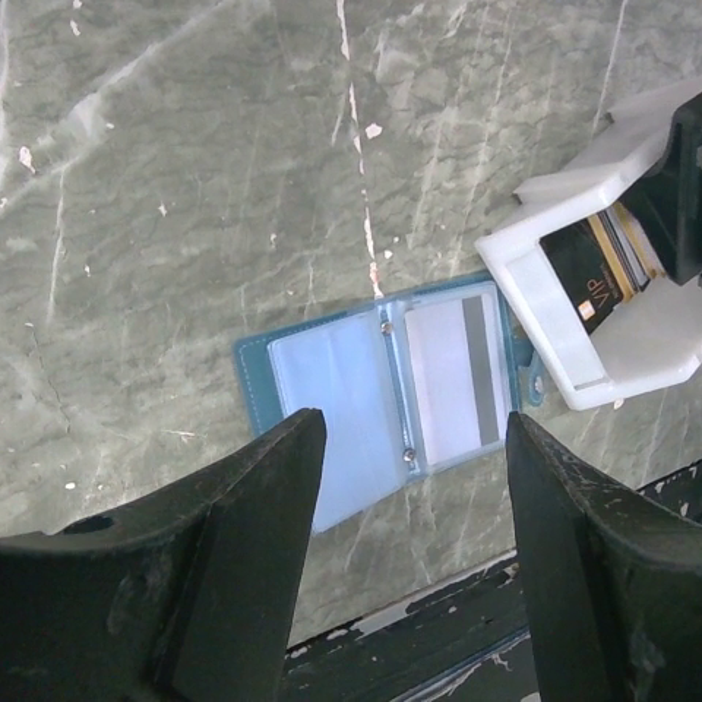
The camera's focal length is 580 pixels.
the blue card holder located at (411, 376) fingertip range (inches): 5.9
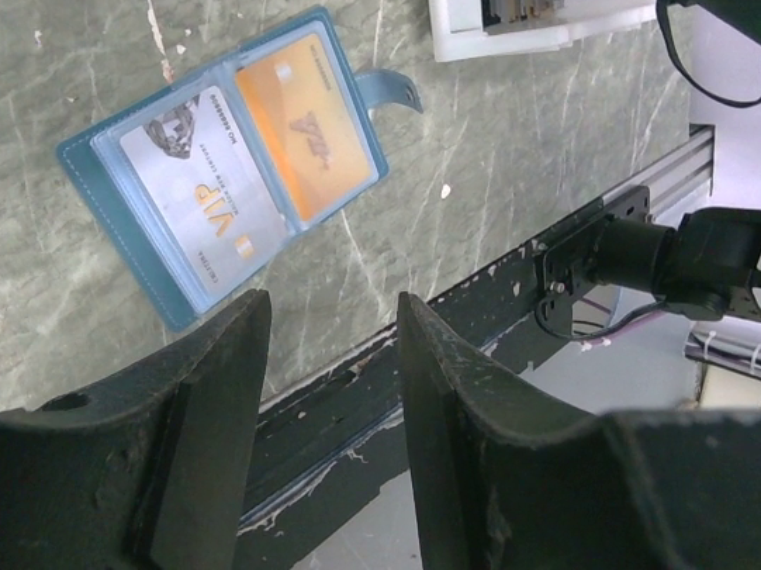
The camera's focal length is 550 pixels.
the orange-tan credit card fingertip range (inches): 6.5
